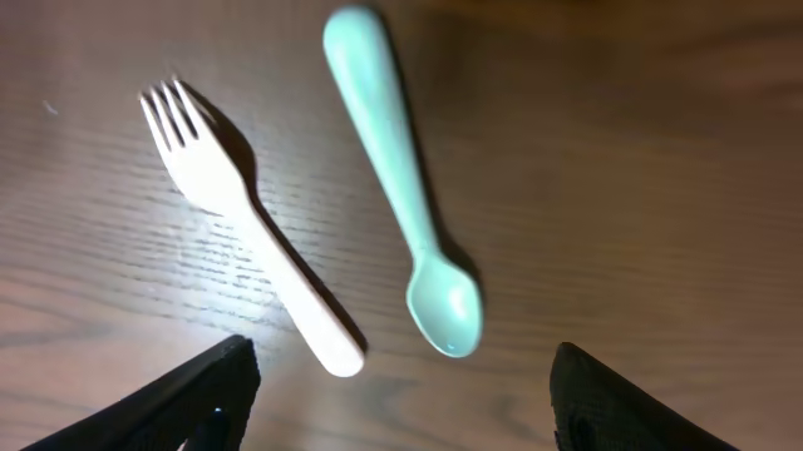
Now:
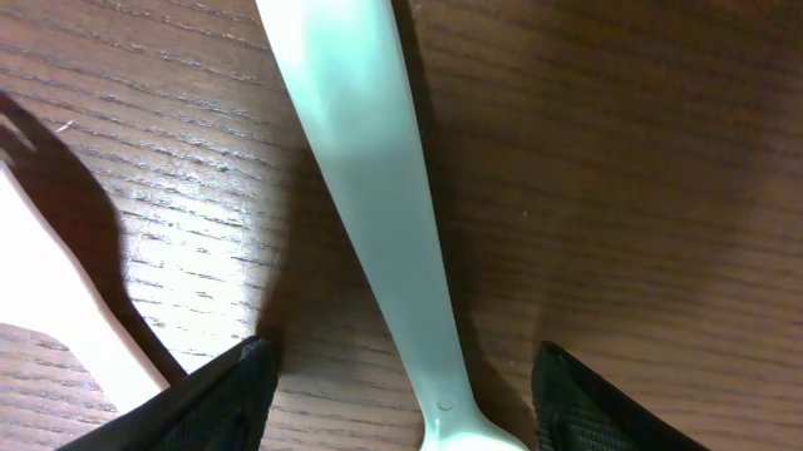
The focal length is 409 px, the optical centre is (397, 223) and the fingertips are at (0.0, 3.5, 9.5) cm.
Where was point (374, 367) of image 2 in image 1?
[385, 235]
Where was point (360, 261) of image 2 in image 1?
[376, 173]
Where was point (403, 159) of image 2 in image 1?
[395, 123]
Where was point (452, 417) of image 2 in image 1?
[426, 258]
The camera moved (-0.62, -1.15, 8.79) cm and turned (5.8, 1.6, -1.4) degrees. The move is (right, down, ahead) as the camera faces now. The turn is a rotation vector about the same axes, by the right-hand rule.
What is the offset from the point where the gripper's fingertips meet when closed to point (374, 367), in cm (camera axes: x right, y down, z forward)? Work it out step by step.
In image 1: (385, 235)
Lens distortion: small
Corrected for the turn = (385, 235) rotated by (-5.8, -1.6, 1.4) degrees = (373, 276)
Shift in y = 276 - 367 = -91 px
Pixels from centre = 276 - 223 = 53 px
Depth = (focal length * move down - pixels from centre * move ahead) / shift = (409 * (-1.15) - 53 * 8.79) / (-91) = (-470.35 - 465.87) / (-91) = -936.22 / (-91) = 10.3 cm
Right of the camera = (x - centre x) * depth / focal length = (374 - 397) * 10.3 / 409 = -0.6 cm
Down from the camera = (y - centre y) * depth / focal length = (367 - 223) * 10.3 / 409 = 3.6 cm
Offset = (right, down, depth) - fingertips = (-0.6, 3.6, 10.3) - (0.0, 3.5, 9.5) = (-0.6, 0.1, 0.8) cm
Between the fingers? maybe
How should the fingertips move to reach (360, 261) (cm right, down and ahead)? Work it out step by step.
In image 1: (376, 173)
Lens distortion: small
Corrected for the turn = (376, 173) rotated by (-5.8, -1.6, 1.4) degrees = (365, 214)
Shift in y = 214 - 261 = -47 px
Pixels from centre = 214 - 223 = -9 px
Depth = (focal length * move down - pixels from centre * move ahead) / shift = (409 * (-1.15) - (-9) * 8.79) / (-47) = (-470.35 - (-79.11)) / (-47) = -391.24 / (-47) = 8.3 cm
Right of the camera = (x - centre x) * depth / focal length = (360 - 397) * 8.3 / 409 = -0.8 cm
Down from the camera = (y - centre y) * depth / focal length = (261 - 223) * 8.3 / 409 = 0.8 cm
Offset = (right, down, depth) - fingertips = (-0.8, 0.8, 8.3) - (0.0, 3.5, 9.5) = (-0.8, -2.7, -1.2) cm
Between the fingers? no
